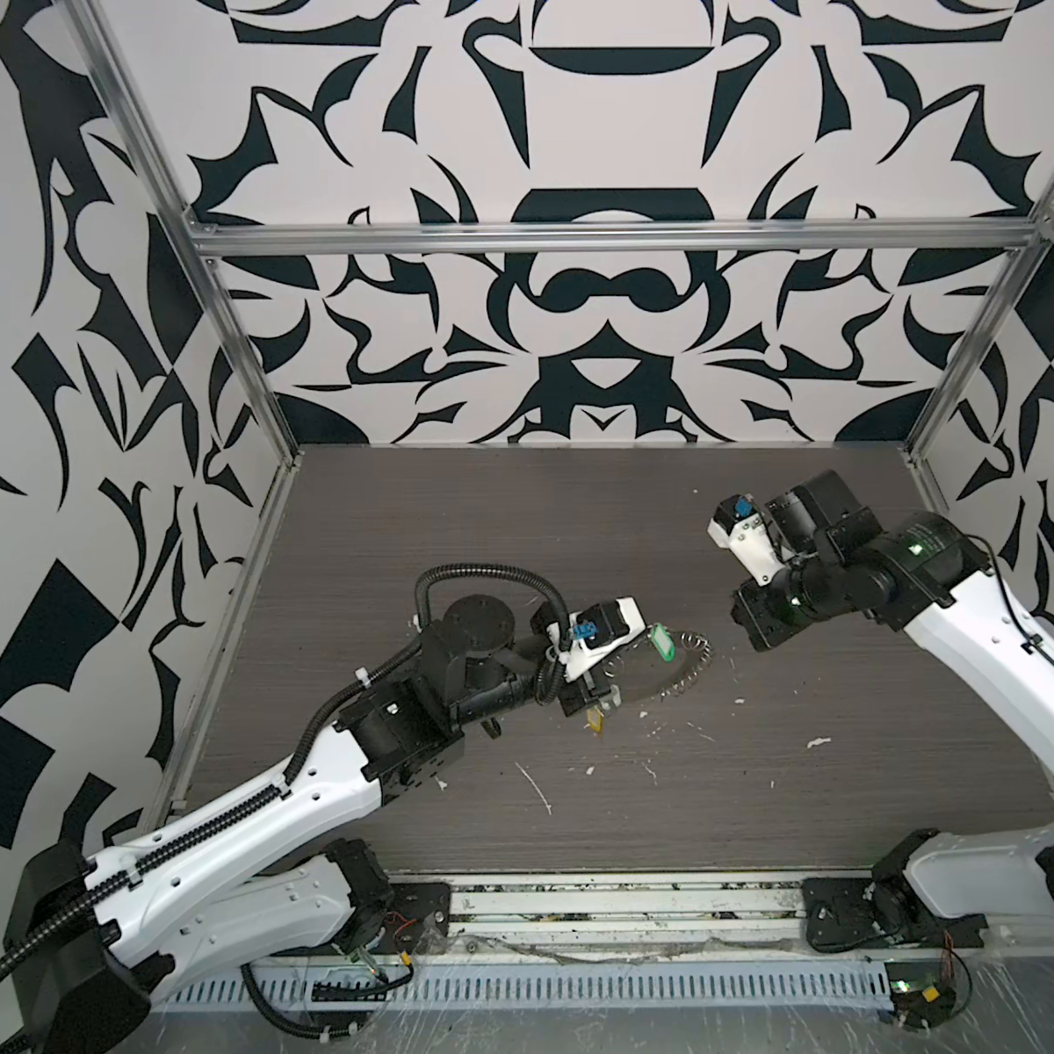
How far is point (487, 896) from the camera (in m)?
0.78
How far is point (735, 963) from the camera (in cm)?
72.9
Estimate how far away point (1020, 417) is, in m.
1.01
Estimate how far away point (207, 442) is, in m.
1.03
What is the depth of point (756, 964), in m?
0.73
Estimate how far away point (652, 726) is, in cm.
90.3
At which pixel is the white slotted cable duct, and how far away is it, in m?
(813, 982), 0.718 m
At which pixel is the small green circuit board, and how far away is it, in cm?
(920, 989), 72.0 cm
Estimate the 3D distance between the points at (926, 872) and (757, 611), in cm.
29.3
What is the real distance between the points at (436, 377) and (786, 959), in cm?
96.3
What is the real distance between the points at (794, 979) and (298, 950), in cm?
54.1
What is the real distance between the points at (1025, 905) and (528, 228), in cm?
93.0
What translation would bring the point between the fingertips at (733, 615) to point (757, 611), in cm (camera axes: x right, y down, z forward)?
-0.2, -1.9, -10.3
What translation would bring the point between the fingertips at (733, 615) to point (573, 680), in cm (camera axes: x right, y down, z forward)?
-17.9, 3.5, -15.2
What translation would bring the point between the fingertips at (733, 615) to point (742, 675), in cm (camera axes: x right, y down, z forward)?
6.2, 11.8, 20.7
